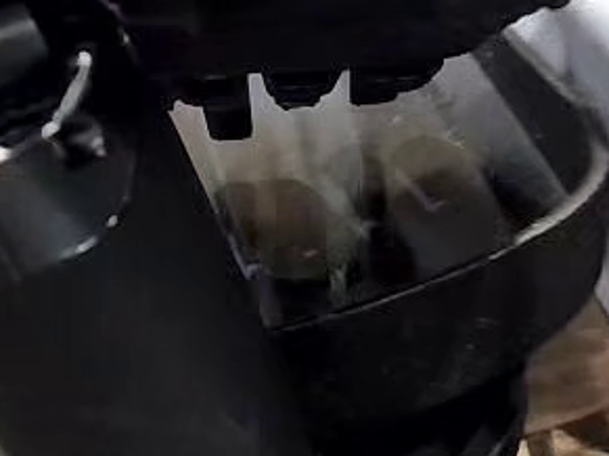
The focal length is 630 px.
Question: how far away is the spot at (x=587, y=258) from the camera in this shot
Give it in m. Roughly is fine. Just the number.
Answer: 0.12

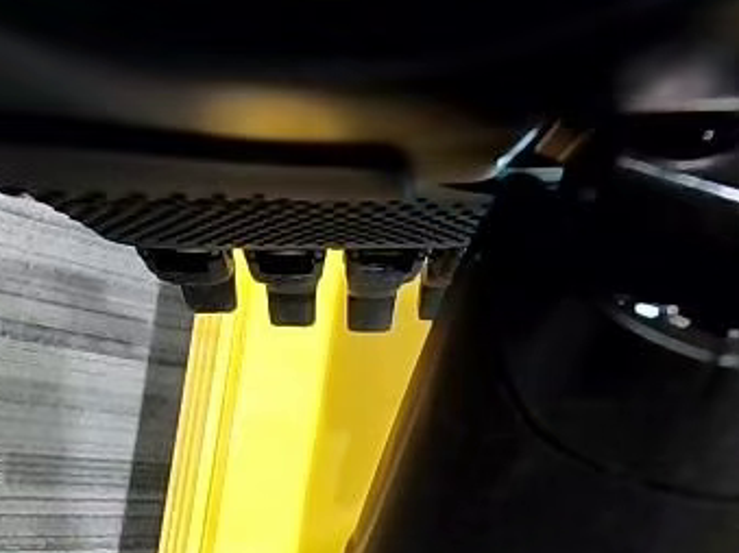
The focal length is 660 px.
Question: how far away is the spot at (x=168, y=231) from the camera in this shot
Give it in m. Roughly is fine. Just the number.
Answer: 0.10

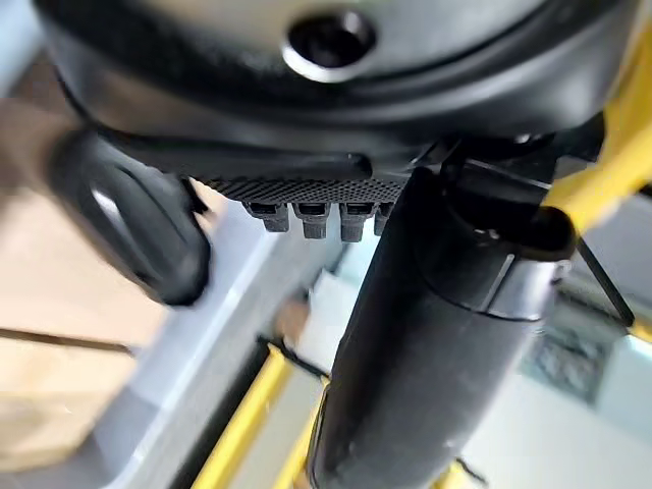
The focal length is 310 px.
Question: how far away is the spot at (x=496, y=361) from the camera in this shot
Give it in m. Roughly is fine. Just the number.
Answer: 0.06

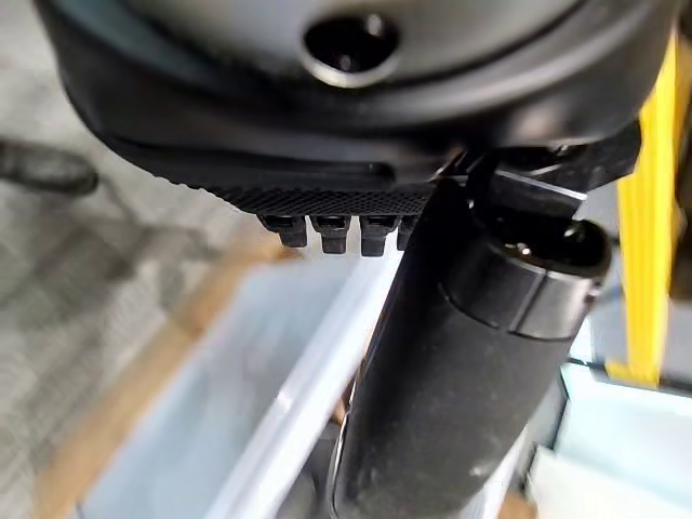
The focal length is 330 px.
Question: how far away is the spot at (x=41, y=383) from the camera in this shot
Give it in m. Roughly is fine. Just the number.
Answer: 0.49

